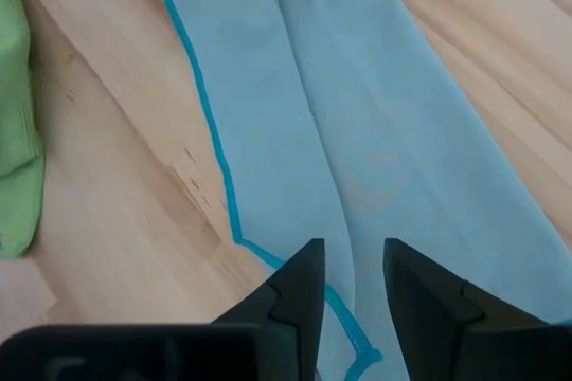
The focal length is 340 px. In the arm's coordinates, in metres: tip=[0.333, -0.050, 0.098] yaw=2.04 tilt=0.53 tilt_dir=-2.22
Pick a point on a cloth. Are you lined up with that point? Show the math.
Cloth: at (17, 162)
Where the gripper would land: (386, 242)
Gap right in the image ≈ -0.287 m
Gap up in the image ≈ 0.062 m
Image right, in the arm's axes = (cos(yaw), sin(yaw)) = (cos(2.04), sin(2.04)) = (-0.452, 0.892)
Image up, in the arm's axes = (-sin(yaw), cos(yaw)) = (-0.892, -0.452)
Move = gap right · image right + gap up · image up = -0.287 · (-0.452, 0.892) + 0.062 · (-0.892, -0.452) = (0.074, -0.284) m
New position = tip + move = (0.333, -0.050) + (0.074, -0.284) = (0.407, -0.334) m
Distance to move = √(0.074² + (-0.284)²) = 0.293 m
Lined up (within 0.02 m)? 0.293 ≥ 0.02, so no
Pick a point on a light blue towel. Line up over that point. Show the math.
Light blue towel: at (361, 158)
Where the gripper would land: (386, 242)
Gap right in the image ≈ -0.015 m
Gap up in the image ≈ 0.055 m
Image right, in the arm's axes = (cos(yaw), sin(yaw)) = (cos(2.04), sin(2.04)) = (-0.452, 0.892)
Image up, in the arm's axes = (-sin(yaw), cos(yaw)) = (-0.892, -0.452)
Move = gap right · image right + gap up · image up = -0.015 · (-0.452, 0.892) + 0.055 · (-0.892, -0.452) = (-0.042, -0.038) m
New position = tip + move = (0.333, -0.050) + (-0.042, -0.038) = (0.291, -0.088) m
Distance to move = √((-0.042)² + (-0.038)²) = 0.057 m
Already lined up (within 0.02 m)? 0.057 ≥ 0.02, so no
